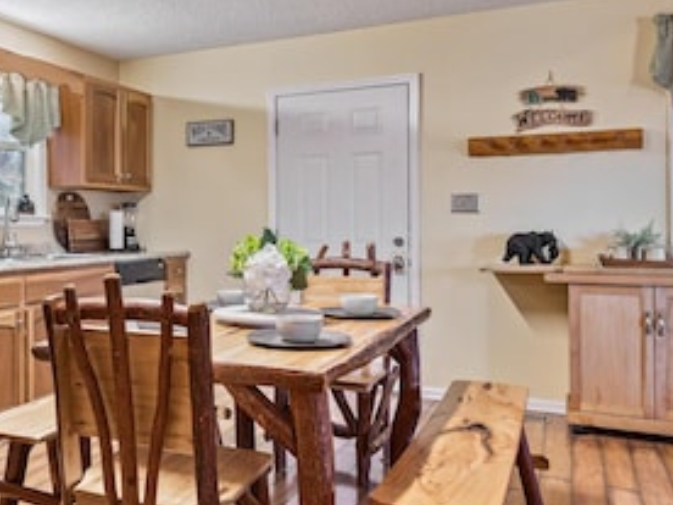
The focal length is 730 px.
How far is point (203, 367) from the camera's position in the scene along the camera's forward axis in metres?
1.68

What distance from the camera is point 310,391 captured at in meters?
1.89

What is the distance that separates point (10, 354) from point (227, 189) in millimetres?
2248

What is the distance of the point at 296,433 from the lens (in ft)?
6.57

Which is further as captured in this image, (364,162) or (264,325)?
(364,162)

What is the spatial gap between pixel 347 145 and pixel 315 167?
0.86 feet

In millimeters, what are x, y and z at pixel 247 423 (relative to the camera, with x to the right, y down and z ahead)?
(-369, 680, 2930)

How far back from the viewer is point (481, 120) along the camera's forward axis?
4776 mm

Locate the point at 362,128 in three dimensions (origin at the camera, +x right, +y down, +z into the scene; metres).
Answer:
(0.14, -0.83, 4.98)

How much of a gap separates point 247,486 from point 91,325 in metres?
0.59

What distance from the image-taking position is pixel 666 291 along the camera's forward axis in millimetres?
4078

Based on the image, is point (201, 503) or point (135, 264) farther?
point (135, 264)

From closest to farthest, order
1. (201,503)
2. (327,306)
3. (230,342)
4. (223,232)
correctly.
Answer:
(201,503) < (230,342) < (327,306) < (223,232)

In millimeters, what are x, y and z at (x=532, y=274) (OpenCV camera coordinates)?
(1084, 119, 4591)

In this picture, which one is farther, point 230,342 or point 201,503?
point 230,342

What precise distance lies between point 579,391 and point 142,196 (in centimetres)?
323

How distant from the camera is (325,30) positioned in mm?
4961

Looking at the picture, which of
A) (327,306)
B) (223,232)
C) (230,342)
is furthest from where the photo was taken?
(223,232)

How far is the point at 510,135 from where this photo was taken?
15.5 ft

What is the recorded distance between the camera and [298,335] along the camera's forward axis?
2192 mm

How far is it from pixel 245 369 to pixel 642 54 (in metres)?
3.55

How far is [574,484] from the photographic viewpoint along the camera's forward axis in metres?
3.45

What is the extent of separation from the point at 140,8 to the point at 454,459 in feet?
10.4
